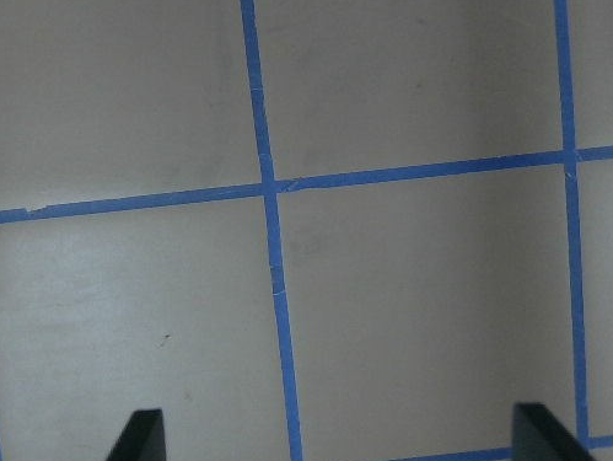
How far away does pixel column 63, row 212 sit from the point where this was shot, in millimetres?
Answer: It's roughly 441mm from the lens.
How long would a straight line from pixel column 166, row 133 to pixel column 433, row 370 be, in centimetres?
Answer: They're about 28.4cm apart.
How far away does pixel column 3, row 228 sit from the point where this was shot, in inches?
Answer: I'd say 17.4in.
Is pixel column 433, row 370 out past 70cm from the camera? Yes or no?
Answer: no
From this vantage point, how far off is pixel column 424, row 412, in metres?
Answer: Somewhere near 0.474m.
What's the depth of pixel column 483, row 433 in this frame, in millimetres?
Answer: The depth is 478mm.
